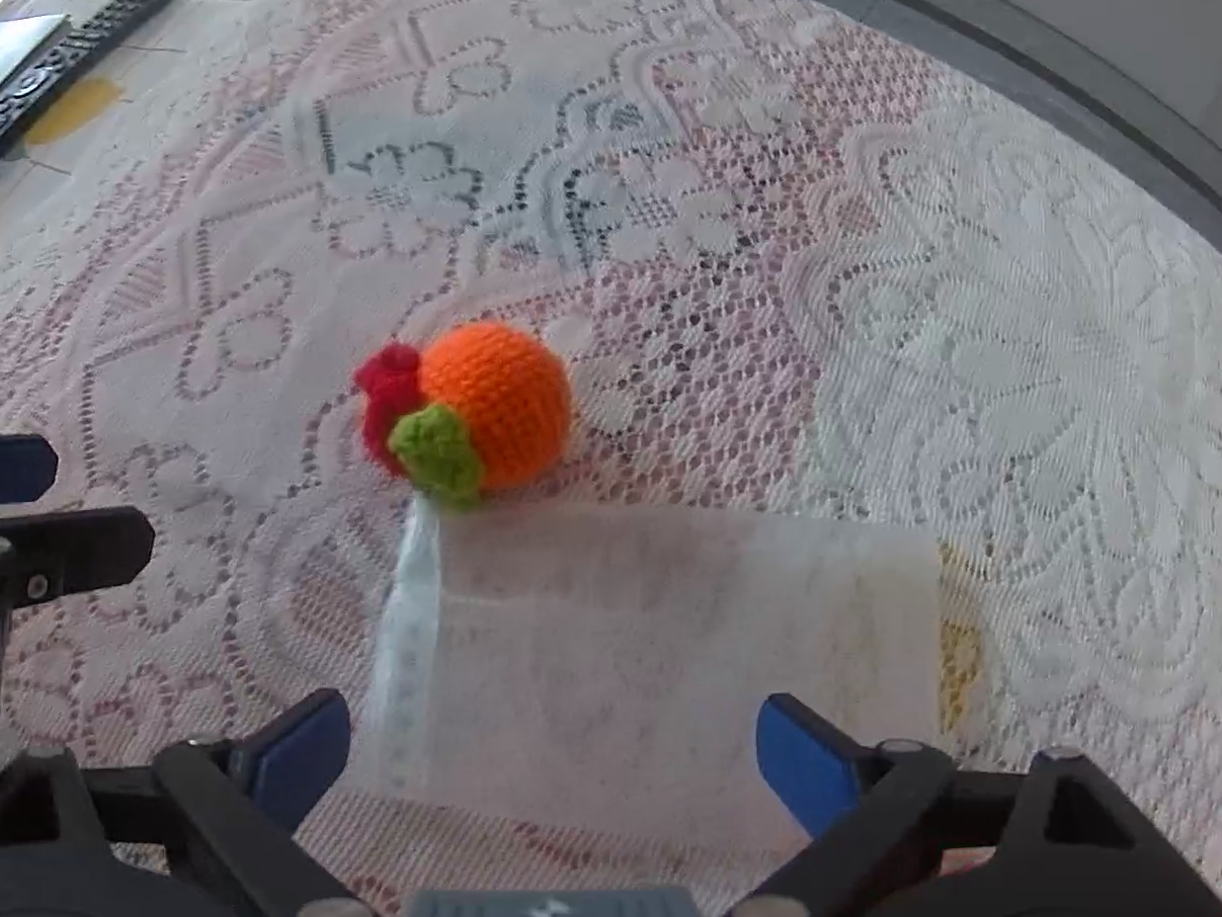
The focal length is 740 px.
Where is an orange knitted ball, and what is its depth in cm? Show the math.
Pixel: (493, 372)
Endpoints: (460, 327), (547, 467)
Size in pixels = sqrt((547 - 460)^2 + (467 - 327)^2) = 165 px
True size ≈ 4.1 cm
Depth = focal length * true size / size in pixels = 740 * 4.1 / 165 = 18.4 cm
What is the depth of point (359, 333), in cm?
21.6
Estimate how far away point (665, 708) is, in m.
0.181
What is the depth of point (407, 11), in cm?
26.9
